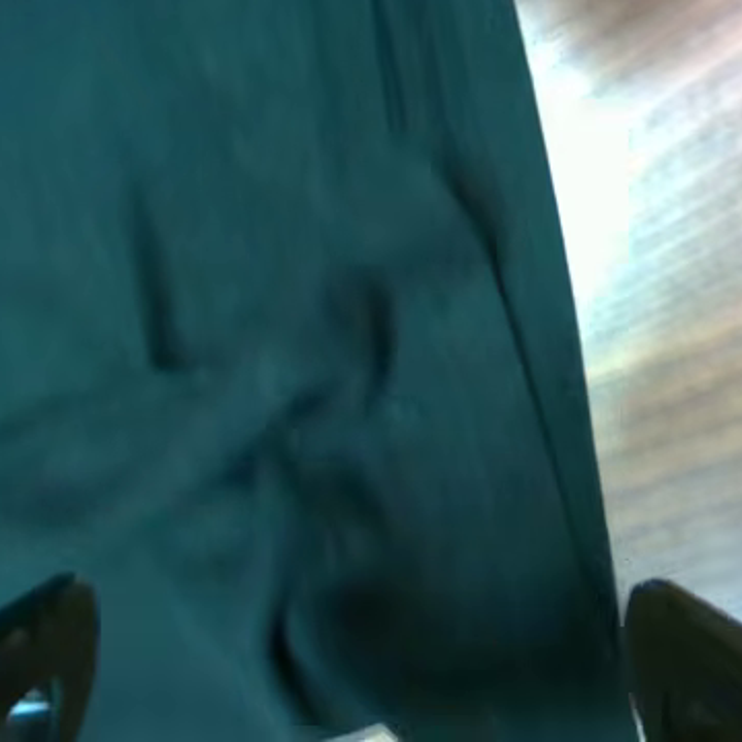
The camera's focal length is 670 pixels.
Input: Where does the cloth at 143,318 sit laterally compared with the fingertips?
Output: Estimate: 62 mm to the left.
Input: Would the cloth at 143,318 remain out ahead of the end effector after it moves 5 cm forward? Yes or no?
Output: yes
